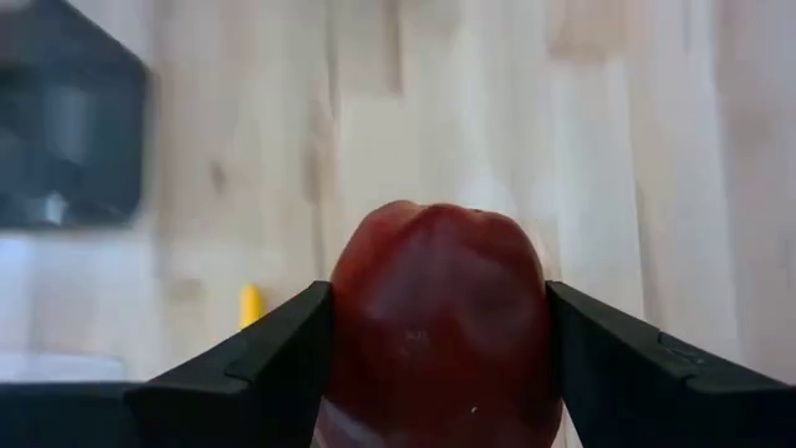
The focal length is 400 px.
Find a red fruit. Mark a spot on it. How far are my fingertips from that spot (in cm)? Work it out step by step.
Where the fingertips would meet: pixel (438, 298), depth ≈ 11.0 cm
Red fruit: pixel (443, 383), depth ≈ 8.6 cm
Ahead = object depth - fingertip depth = 8.6 - 11.0 = -2.4 cm
Right of the fingertips ≈ -0.1 cm
Down from the fingertips ≈ 1.4 cm
Total distance = sqrt(ahead^2 + right^2 + down^2) = sqrt((-2.4)^2 + (-0.1)^2 + 1.4^2) = 2.8 cm
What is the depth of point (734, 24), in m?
0.228
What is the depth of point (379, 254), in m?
0.096
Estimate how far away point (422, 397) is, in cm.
8.6
